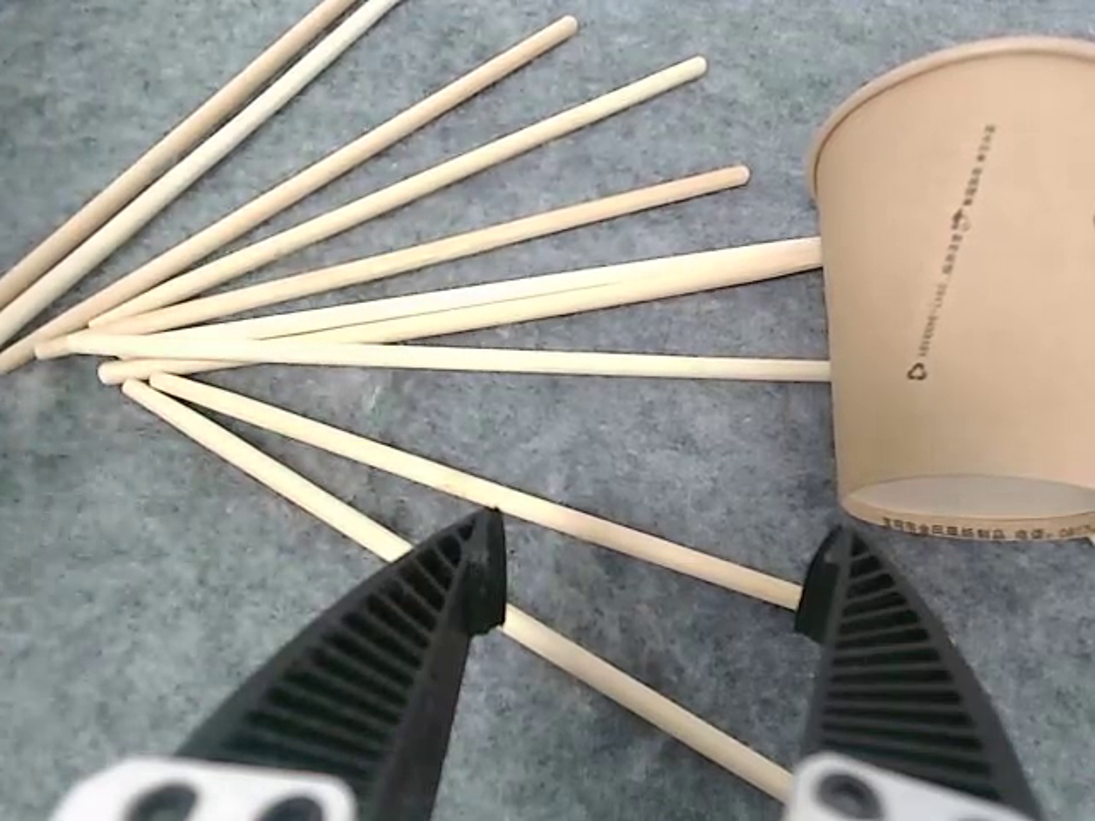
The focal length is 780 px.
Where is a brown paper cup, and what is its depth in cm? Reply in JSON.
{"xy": [952, 171], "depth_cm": 14.4}
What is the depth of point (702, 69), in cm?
23.4
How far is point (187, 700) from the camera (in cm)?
16.3
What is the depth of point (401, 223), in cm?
21.2
